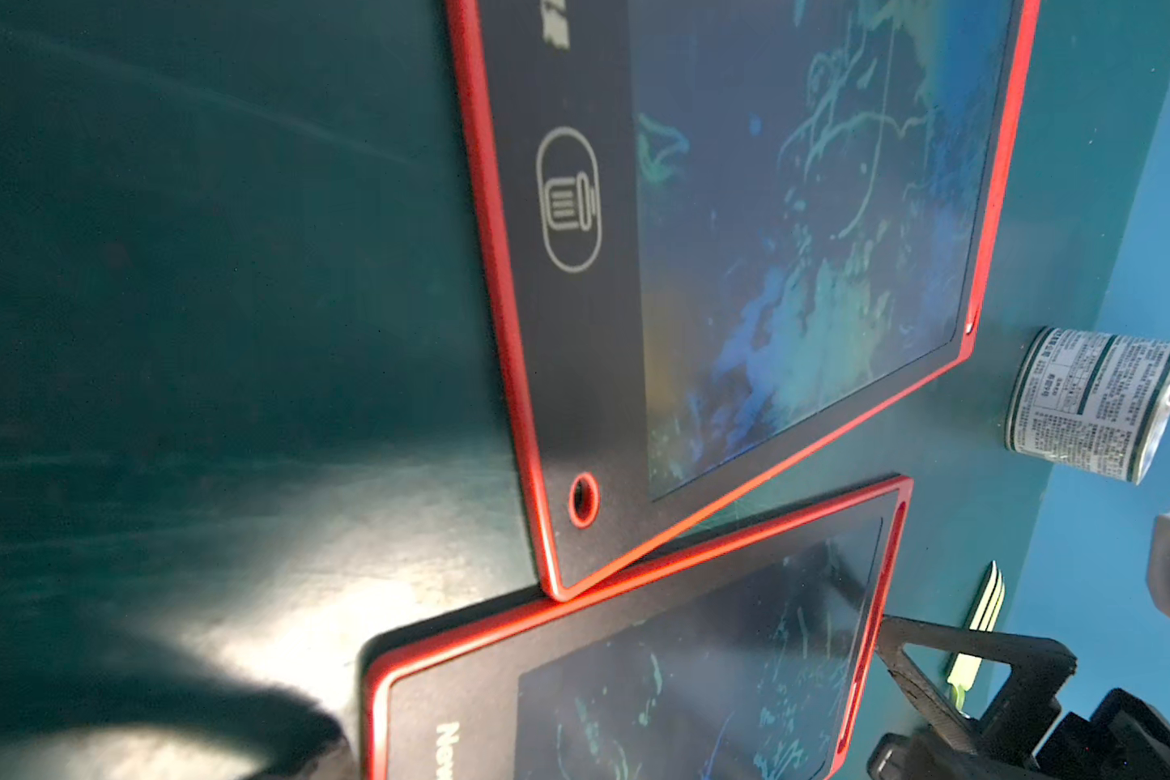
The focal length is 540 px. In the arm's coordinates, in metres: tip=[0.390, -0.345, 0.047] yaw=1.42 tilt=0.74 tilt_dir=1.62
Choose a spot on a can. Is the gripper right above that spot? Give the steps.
Can: pixel (1095, 405)
Spot straight below the gripper: (543, 655)
Error right in the picture ≈ 0.305 m
Error up in the picture ≈ 0.000 m
Picture right, in the arm's axes = (cos(yaw), sin(yaw)) = (cos(1.42), sin(1.42)) = (0.150, 0.989)
Picture up, in the arm's axes = (-sin(yaw), cos(yaw)) = (-0.989, 0.150)
Move = error right · picture right + error up · picture up = 0.305 · (0.150, 0.989) + 0.000 · (-0.989, 0.150) = (0.046, 0.302) m
New position = tip + move = (0.390, -0.345) + (0.046, 0.302) = (0.436, -0.043) m
Length of the move = √(0.046² + 0.302²) = 0.305 m
Lined up (within 0.02 m)? 0.305 ≥ 0.02, so no
